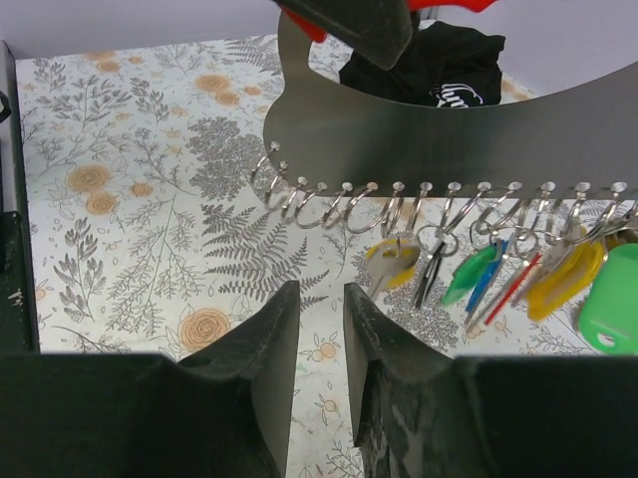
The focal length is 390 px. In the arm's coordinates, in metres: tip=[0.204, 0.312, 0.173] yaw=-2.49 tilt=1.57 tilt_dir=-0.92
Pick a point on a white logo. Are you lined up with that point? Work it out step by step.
White logo: pixel (446, 95)
Where the gripper would land if lowered straight down: (296, 418)
Offset right in the picture: about 0.175 m
Offset up in the picture: about 0.390 m
Picture right, in the arm's axes = (cos(yaw), sin(yaw)) = (cos(-2.49), sin(-2.49)) = (-0.795, -0.606)
Picture up, in the arm's axes = (-sin(yaw), cos(yaw)) = (0.606, -0.795)
Move = offset right * picture right + offset up * picture up = 0.175 * (-0.795, -0.606) + 0.390 * (0.606, -0.795) = (0.097, -0.416) m
Target = tip + move = (0.204, 0.312) + (0.097, -0.416) = (0.301, -0.104) m
Distance to move = sqrt(0.097^2 + (-0.416)^2) = 0.427 m
Lined up (within 0.02 m)? 0.427 >= 0.02, so no
